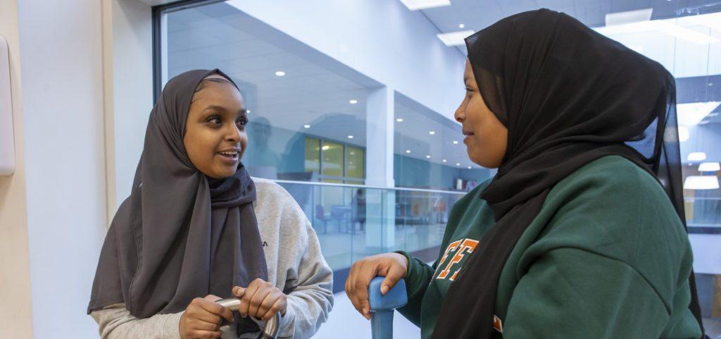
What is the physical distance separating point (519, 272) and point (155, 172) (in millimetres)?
933

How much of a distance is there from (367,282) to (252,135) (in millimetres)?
3153

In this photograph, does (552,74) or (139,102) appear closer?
(552,74)

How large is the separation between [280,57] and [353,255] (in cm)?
191

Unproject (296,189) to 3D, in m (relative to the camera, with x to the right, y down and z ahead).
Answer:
(-0.44, 0.14, 3.02)

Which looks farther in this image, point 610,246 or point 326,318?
point 326,318

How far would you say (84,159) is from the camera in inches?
73.0

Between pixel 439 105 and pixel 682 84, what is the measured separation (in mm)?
1382

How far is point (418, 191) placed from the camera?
12.8 ft

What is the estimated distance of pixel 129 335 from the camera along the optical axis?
1016 mm

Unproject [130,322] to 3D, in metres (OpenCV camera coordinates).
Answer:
(-0.56, 0.37, 1.05)

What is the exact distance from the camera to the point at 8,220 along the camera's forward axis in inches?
66.2

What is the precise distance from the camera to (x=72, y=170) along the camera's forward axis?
1805mm

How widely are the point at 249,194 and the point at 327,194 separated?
215 centimetres

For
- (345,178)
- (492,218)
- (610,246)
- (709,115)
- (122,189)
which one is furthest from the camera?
(345,178)

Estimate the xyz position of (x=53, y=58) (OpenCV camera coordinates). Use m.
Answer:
(-1.22, -0.44, 1.73)

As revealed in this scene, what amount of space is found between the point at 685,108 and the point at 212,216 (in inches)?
55.2

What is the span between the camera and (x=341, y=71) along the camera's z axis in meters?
4.33

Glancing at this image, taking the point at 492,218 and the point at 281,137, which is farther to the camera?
the point at 281,137

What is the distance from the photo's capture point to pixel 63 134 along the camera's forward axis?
5.81ft

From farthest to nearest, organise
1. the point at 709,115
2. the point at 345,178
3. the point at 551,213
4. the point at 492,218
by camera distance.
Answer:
1. the point at 345,178
2. the point at 709,115
3. the point at 492,218
4. the point at 551,213

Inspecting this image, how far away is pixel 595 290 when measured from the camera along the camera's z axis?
52 cm

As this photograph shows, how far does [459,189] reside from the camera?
2.61 metres
